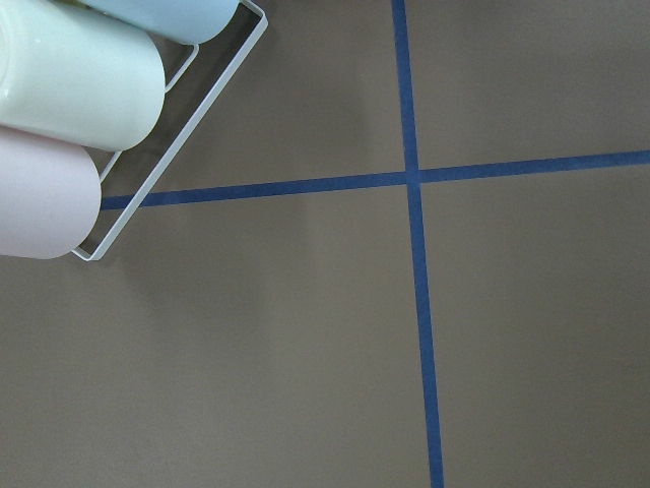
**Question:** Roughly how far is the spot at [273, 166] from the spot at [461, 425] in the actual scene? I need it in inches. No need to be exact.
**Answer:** 9

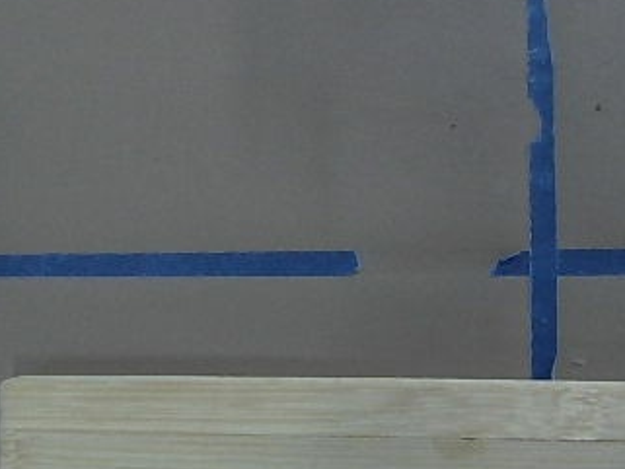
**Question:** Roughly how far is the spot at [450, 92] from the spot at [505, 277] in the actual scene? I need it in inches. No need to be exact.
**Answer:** 3

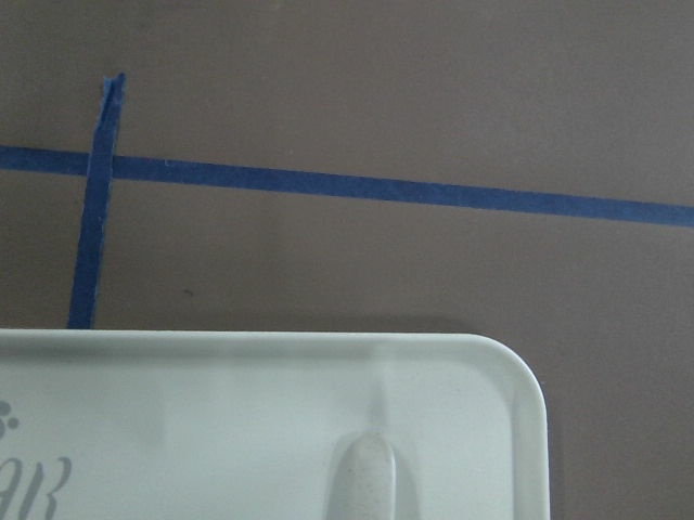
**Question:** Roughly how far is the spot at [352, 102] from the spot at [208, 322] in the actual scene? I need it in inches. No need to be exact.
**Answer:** 4

